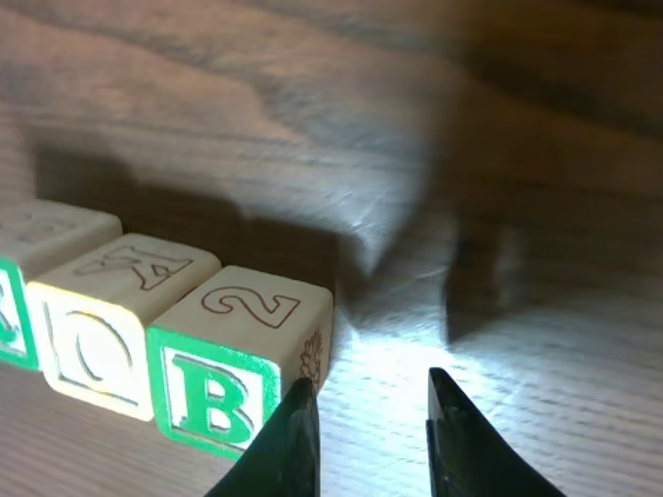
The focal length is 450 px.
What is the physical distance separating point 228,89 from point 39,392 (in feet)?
0.458

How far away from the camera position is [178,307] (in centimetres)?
9.8

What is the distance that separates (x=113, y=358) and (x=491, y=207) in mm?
85

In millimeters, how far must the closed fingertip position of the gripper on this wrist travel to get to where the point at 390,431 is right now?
31

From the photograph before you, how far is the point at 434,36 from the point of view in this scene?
0.082 m

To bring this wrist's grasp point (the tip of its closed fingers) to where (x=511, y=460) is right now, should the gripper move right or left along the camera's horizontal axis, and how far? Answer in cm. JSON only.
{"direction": "right", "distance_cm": 1.8}

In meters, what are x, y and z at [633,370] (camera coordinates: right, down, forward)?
(0.065, 0.026, 0.092)

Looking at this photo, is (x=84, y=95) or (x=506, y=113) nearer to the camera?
(x=506, y=113)

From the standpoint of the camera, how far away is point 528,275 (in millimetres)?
92

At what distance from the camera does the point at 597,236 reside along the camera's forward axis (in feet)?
0.278

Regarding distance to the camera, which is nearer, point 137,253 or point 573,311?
point 573,311

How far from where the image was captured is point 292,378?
0.298 ft

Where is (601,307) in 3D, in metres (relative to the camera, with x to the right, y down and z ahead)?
(0.056, 0.012, 0.089)

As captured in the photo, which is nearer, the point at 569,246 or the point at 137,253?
the point at 569,246

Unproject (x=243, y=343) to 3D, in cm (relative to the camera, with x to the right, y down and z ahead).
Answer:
(-1.7, 1.8, 8.8)

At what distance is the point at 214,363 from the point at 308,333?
0.020 m

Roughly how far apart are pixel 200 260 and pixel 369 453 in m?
0.071

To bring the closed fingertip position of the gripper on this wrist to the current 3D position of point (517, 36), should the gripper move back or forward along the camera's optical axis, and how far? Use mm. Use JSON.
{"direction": "back", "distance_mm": 17}

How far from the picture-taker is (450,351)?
0.105m

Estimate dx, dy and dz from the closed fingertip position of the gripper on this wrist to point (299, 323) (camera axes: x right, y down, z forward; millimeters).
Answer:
(-12, -19, 0)

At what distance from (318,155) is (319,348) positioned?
0.044 m

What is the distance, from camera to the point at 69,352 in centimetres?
10.1

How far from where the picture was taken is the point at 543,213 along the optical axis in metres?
0.087

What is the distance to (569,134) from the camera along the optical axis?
0.080 meters

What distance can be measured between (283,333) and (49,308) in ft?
0.168
